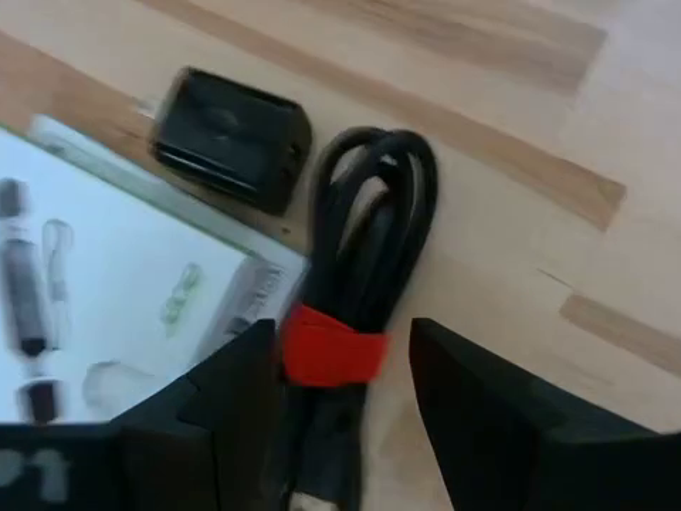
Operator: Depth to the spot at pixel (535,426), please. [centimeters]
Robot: 6.2
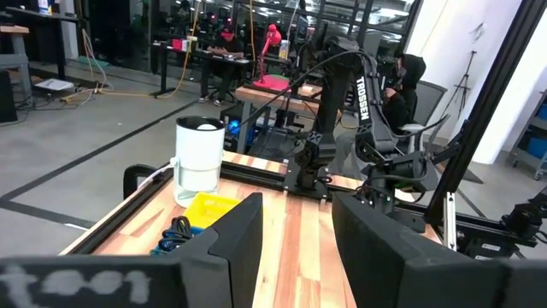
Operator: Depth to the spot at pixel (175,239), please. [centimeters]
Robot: 44.3
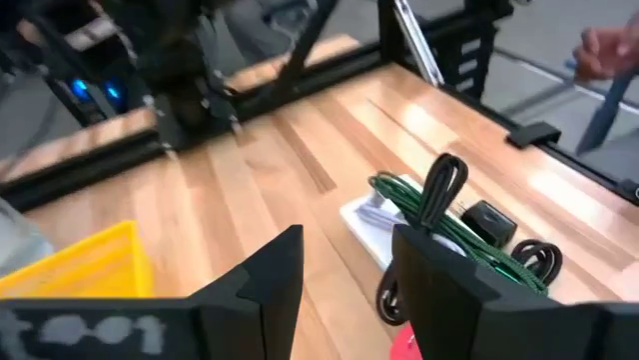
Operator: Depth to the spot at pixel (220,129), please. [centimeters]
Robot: 50.5
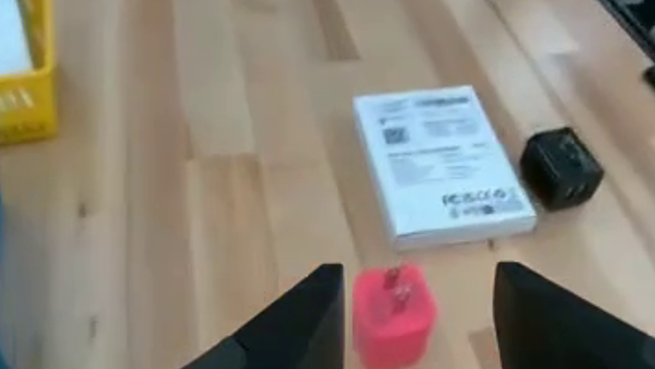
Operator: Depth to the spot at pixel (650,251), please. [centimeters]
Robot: 33.8
